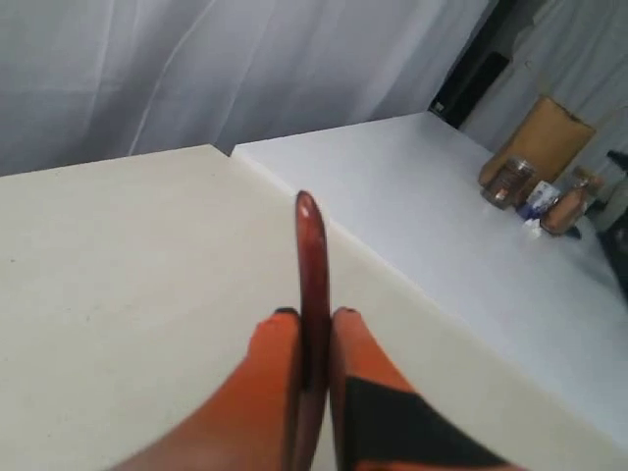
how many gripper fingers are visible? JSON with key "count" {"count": 2}
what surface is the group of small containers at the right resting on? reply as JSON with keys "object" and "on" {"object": "small containers", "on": "white tabletop"}
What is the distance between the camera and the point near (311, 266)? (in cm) 11.2
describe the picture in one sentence A gripper with orange-red fingers holds a slim dark red object upright in front of a cream surface and a white tabletop with some small containers at the right, with a grey curtain-like backdrop behind.
